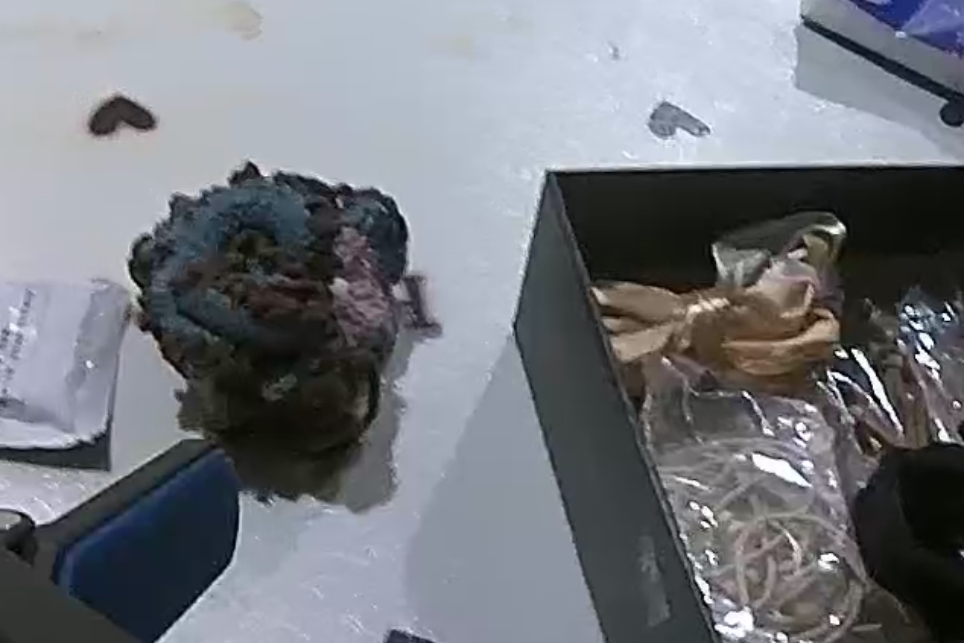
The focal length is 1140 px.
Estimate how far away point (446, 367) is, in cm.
36.7
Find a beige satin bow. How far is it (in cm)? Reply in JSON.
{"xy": [712, 318], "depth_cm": 35.4}
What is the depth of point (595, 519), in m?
0.306
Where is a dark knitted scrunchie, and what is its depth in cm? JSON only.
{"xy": [263, 294], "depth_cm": 29.9}
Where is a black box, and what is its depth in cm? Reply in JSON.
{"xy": [569, 371], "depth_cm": 32.2}
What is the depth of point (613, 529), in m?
0.291
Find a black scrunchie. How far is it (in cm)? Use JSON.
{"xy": [926, 520], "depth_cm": 28.2}
